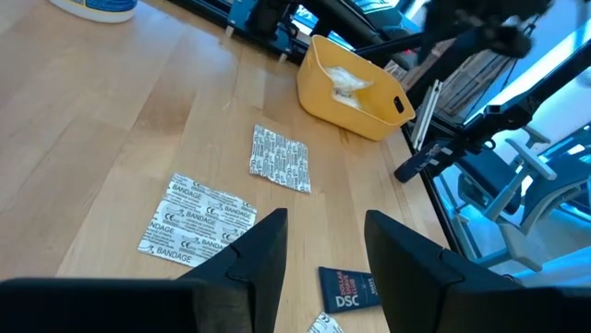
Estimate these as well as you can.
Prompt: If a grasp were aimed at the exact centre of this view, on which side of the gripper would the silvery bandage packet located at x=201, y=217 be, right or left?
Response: Left

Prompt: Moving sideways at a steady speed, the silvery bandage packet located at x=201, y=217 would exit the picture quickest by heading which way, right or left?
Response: Left

